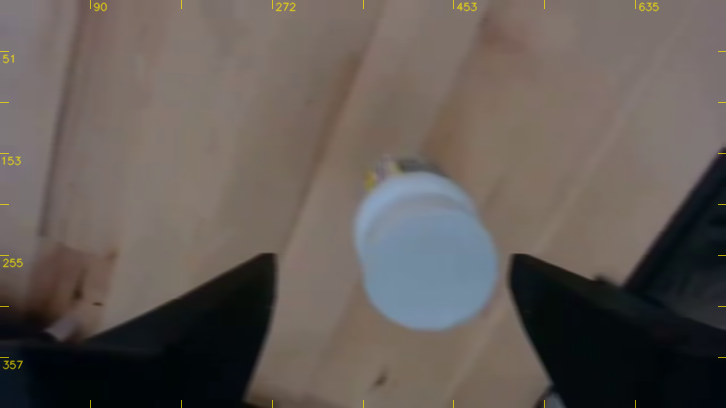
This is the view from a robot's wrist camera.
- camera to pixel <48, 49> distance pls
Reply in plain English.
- The distance from the camera to pixel <48, 49> is 0.181 metres.
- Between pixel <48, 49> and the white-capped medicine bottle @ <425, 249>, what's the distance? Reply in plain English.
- The direct distance between pixel <48, 49> and the white-capped medicine bottle @ <425, 249> works out to 0.209 metres.
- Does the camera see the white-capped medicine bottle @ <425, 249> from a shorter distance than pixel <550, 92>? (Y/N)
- Y
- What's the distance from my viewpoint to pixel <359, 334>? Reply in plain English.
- Measured from the camera, pixel <359, 334> is 0.237 metres away.
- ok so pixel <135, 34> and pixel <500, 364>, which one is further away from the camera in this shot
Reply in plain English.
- Of pixel <135, 34> and pixel <500, 364>, the one farther from the camera is pixel <500, 364>.
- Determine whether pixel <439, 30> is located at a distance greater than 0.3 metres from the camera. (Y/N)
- N
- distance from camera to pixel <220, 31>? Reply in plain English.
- Seen from the camera, pixel <220, 31> lies at a depth of 0.179 metres.
